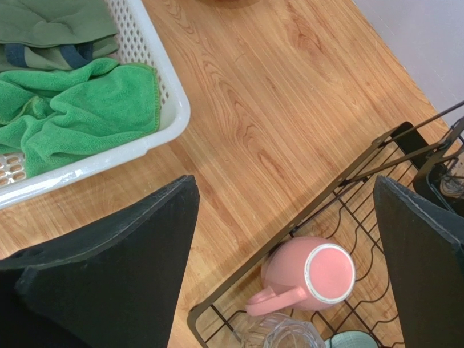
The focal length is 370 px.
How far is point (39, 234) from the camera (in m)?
0.394
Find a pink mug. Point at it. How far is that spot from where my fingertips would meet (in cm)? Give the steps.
Where the fingertips would meet: at (286, 183), depth ~ 14.9 cm
Pink mug: at (309, 271), depth ~ 36.0 cm
Forward = object depth - fingertip depth = 36.0 - 14.9 = 21.1 cm
Right of the fingertips ~ 2.1 cm
Down from the fingertips ~ 11.1 cm
Distance = sqrt(forward**2 + right**2 + down**2) = sqrt(21.1**2 + 2.1**2 + 11.1**2) = 23.9 cm
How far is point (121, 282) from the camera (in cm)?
8.2
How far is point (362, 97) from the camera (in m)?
0.629
